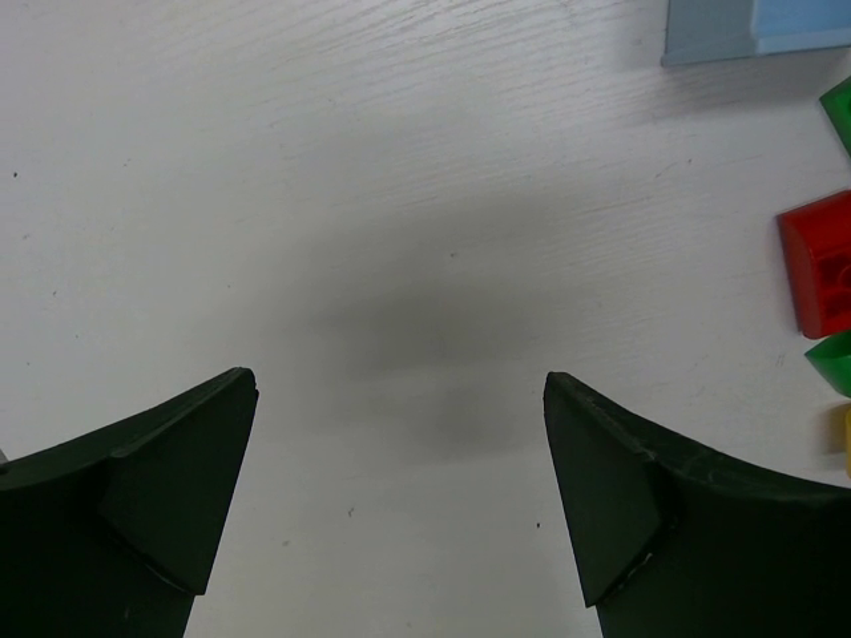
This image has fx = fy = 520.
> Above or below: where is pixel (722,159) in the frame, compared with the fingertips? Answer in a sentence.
Pixel (722,159) appears above the fingertips in the frame.
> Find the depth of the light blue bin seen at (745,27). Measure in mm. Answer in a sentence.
Its depth is about 148 millimeters.
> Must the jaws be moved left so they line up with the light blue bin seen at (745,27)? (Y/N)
N.
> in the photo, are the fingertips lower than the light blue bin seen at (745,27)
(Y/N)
Y.
